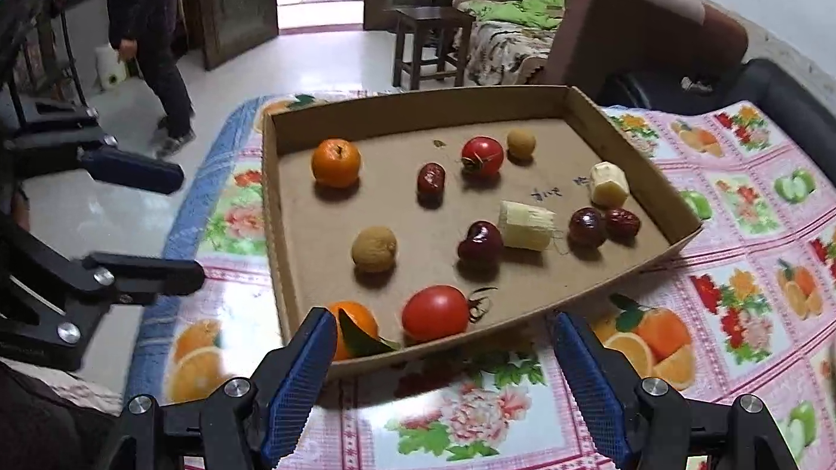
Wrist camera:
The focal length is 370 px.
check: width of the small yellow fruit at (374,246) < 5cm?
Yes.
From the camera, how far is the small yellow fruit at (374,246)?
20.5cm.
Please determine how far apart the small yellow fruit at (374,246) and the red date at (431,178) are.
7.4cm.
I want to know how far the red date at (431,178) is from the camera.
25.7cm.
